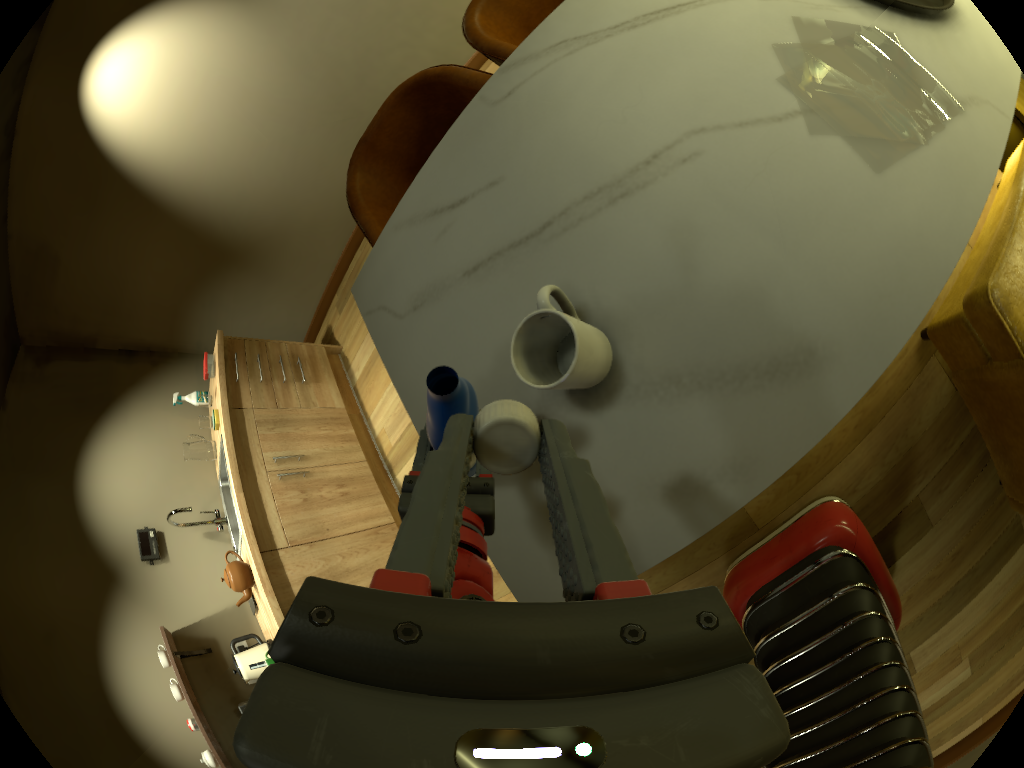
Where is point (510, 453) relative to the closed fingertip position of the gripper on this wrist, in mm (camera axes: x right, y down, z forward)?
(2, 7, -14)

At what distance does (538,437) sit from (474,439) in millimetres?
27

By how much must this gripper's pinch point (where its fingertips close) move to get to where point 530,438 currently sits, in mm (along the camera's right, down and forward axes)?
(11, 0, -16)

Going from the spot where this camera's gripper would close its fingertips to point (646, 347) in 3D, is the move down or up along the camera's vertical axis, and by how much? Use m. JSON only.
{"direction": "up", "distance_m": 0.063}

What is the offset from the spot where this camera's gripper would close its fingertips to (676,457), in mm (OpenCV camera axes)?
(180, 56, 189)

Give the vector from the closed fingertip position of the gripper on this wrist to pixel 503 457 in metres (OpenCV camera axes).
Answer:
(-0.001, 0.009, -0.013)

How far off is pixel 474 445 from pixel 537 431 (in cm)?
2.7

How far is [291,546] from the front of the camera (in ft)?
3.993

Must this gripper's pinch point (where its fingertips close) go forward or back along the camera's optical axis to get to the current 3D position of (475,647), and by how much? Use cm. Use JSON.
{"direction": "back", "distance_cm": 12.1}

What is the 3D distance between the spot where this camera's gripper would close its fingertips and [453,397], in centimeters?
11.9

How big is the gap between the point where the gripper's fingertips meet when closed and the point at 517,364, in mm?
212

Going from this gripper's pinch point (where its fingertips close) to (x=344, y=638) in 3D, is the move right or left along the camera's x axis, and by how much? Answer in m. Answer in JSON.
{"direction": "left", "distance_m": 0.024}

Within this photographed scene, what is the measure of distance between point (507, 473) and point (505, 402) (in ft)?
0.104

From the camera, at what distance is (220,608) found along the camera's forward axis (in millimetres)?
1133

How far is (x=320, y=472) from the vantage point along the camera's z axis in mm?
1574

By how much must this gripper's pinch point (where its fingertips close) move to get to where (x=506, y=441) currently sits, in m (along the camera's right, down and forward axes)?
(0.000, 0.001, -0.016)

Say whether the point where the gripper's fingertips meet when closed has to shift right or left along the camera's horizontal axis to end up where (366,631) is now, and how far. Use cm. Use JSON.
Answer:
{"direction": "left", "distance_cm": 2.0}

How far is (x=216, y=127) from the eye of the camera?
108.0cm

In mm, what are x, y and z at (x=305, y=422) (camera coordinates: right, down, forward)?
(-1108, 206, 1711)

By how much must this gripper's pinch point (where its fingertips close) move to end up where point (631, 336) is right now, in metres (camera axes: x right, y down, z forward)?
(0.138, -0.077, 0.225)
